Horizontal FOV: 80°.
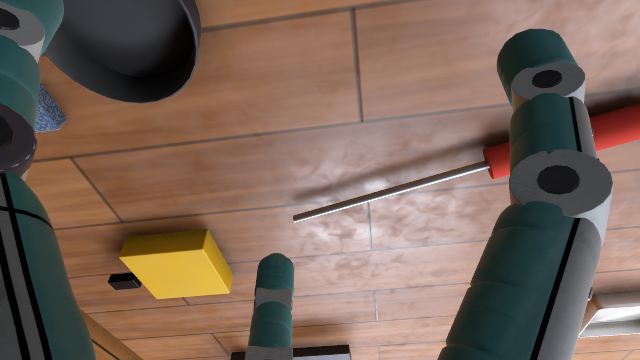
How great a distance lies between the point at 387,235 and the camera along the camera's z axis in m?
0.550

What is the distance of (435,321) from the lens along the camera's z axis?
2.454 ft

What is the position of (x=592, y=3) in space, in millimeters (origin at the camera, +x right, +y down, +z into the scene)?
(230, -149, 324)

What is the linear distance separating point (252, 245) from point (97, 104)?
0.907 ft

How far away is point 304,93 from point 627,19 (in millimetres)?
292

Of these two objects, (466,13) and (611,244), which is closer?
(466,13)

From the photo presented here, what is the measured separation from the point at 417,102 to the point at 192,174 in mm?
272

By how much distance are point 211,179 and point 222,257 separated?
162 millimetres

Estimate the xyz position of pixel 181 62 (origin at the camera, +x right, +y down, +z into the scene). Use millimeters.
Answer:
(-128, -108, 353)

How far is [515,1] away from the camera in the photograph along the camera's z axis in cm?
32.2

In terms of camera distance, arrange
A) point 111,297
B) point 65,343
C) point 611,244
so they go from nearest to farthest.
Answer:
point 65,343
point 611,244
point 111,297

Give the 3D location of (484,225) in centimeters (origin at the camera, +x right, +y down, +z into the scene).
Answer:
(23.0, 6.4, 53.6)

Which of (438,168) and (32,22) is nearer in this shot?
(32,22)

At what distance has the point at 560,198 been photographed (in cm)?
6.1

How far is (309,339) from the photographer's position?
0.801 metres

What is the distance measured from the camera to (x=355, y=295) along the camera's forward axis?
672 millimetres

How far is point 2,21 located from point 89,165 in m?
0.433

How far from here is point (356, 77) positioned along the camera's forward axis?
0.370 meters

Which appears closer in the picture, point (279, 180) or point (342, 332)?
point (279, 180)

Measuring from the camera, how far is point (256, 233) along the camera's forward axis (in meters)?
0.543

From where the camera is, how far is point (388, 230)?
21.31 inches

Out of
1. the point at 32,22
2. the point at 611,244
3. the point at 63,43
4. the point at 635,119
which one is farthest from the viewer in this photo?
the point at 611,244

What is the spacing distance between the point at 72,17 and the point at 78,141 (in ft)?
0.487
